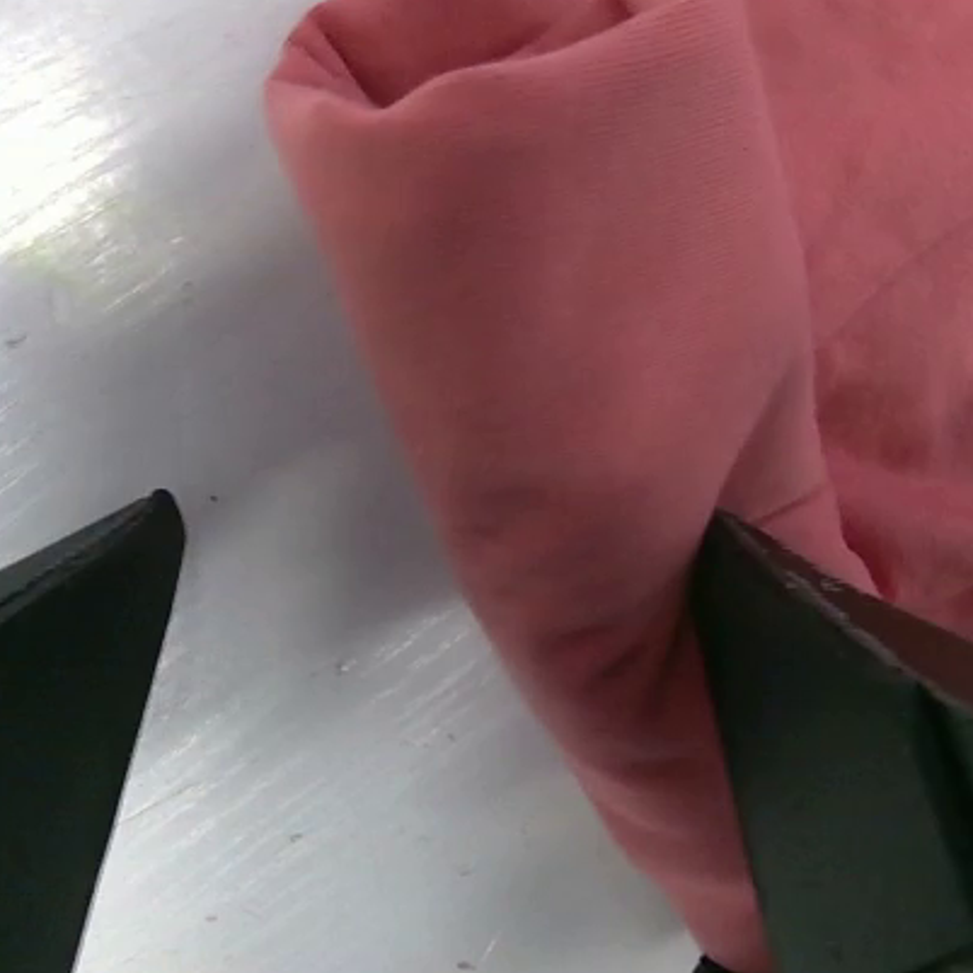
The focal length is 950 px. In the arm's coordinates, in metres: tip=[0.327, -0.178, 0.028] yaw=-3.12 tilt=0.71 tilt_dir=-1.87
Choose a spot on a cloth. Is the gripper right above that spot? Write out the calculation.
Cloth: pixel (770, 177)
Going straight down, the gripper lands at: (430, 527)
Gap right in the image ≈ 0.042 m
Gap up in the image ≈ 0.053 m
Image right, in the arm's axes = (cos(yaw), sin(yaw)) = (cos(-3.12), sin(-3.12)) = (-1.000, -0.022)
Image up, in the arm's axes = (-sin(yaw), cos(yaw)) = (0.022, -1.000)
Move = gap right * image right + gap up * image up = 0.042 * (-1.000, -0.022) + 0.053 * (0.022, -1.000) = (-0.041, -0.054) m
Goal = tip + move = (0.327, -0.178) + (-0.041, -0.054) = (0.286, -0.232) m
Length of the move = sqrt((-0.041)^2 + (-0.054)^2) = 0.068 m
Lined up (within 0.02 m)? 0.068 >= 0.02, so no
